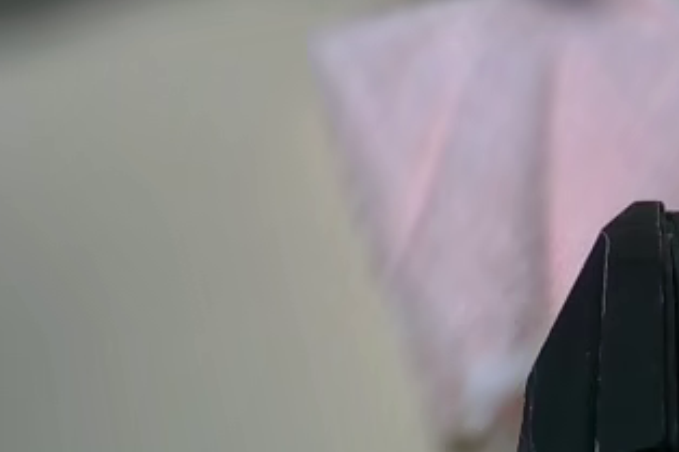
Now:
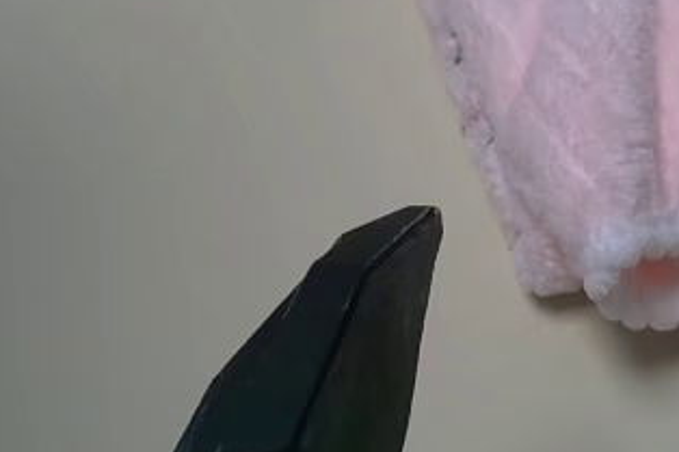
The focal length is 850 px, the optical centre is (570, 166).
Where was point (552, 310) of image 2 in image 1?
[461, 449]
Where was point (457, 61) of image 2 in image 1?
[380, 204]
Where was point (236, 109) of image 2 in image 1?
[162, 264]
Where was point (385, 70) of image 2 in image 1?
[311, 217]
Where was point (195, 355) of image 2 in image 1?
out of view
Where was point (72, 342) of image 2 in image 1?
out of view
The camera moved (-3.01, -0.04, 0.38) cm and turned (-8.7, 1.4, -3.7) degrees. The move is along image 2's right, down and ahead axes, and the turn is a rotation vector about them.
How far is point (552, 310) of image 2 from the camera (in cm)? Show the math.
Match in image 1: (461, 449)
Lens distortion: small
With the camera's turn undone = (461, 449) rotated by (8.7, -1.4, 3.7) degrees = (431, 304)
Disparity in x = 431 - 552 = -121 px
Pixels from centre = 431 - 570 = -139 px
Depth = (focal length × move right - pixels from centre × move ahead) / disparity = (850 × (-3.01) - (-139) × 0.38) / (-121) = (-2558.5 - (-52.82)) / (-121) = -2505.68 / (-121) = 20.7 cm
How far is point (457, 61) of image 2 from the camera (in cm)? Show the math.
Match in image 1: (380, 204)
Lens distortion: small
With the camera's turn undone = (380, 204) rotated by (8.7, -1.4, 3.7) degrees = (359, 61)
Disparity in x = 359 - 457 = -98 px
Pixels from centre = 359 - 570 = -211 px
Depth = (focal length × move right - pixels from centre × move ahead) / disparity = (850 × (-3.01) - (-211) × 0.38) / (-98) = (-2558.5 - (-80.18)) / (-98) = -2478.32 / (-98) = 25.3 cm
